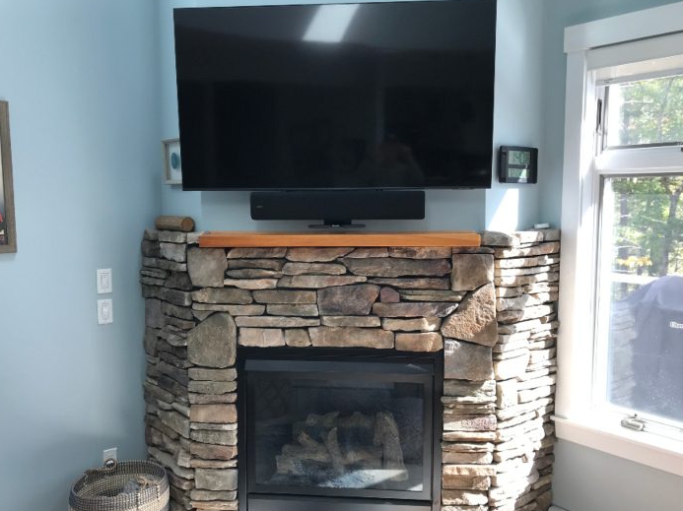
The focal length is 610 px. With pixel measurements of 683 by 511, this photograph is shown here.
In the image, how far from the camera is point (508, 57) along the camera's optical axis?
7.44 ft

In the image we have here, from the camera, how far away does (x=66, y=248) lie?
2322mm

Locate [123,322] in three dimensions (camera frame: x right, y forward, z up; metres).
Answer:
(-0.90, 2.48, -0.28)

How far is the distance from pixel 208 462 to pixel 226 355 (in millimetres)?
423

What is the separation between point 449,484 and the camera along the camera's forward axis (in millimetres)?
2216

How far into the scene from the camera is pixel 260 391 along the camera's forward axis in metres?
2.27

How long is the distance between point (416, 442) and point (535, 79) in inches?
58.1

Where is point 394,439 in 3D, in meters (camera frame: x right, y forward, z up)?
(0.20, 2.30, -0.70)

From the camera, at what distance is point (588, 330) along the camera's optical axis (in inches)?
93.9

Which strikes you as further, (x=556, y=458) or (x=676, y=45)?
(x=556, y=458)

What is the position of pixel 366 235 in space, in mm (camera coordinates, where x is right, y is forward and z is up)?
(85, 2112, 68)

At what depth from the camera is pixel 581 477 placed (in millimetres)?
2386

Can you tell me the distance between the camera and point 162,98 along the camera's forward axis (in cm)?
251

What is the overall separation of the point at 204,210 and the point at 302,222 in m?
0.37

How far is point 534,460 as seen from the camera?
2.36m

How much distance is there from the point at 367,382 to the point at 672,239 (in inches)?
47.8

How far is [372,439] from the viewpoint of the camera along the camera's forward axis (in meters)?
2.33

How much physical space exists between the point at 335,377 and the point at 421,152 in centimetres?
87

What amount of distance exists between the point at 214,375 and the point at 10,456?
82 centimetres
